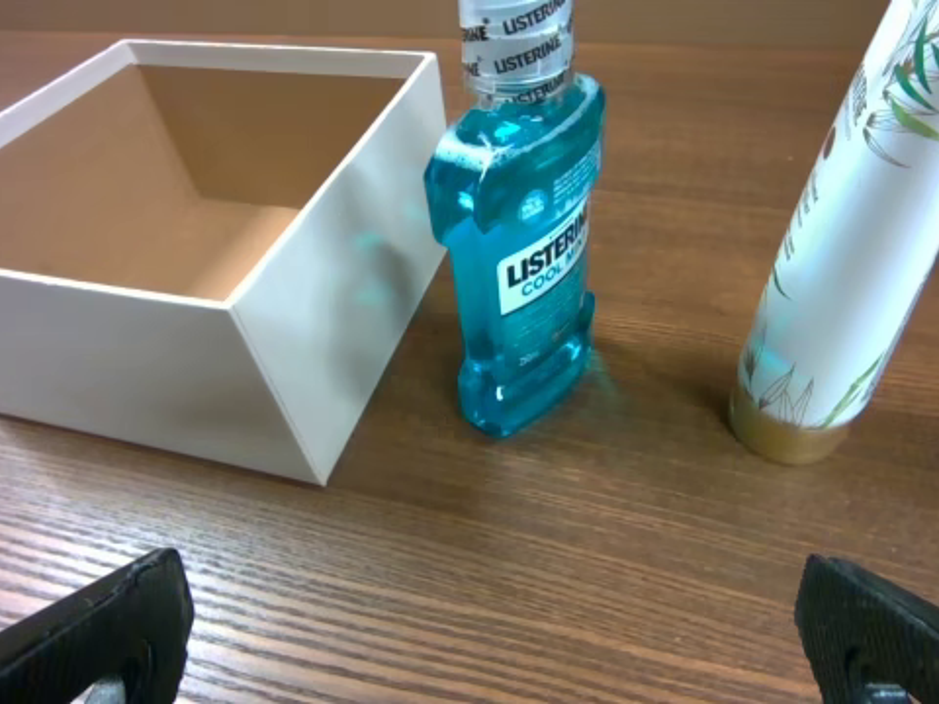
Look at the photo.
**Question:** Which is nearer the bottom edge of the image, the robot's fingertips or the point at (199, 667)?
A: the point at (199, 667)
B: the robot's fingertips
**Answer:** A

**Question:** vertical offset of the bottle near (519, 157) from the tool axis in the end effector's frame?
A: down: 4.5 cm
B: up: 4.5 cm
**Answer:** B

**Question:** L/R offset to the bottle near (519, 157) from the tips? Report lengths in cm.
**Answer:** right: 0.2 cm

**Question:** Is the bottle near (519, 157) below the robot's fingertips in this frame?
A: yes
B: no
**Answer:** B

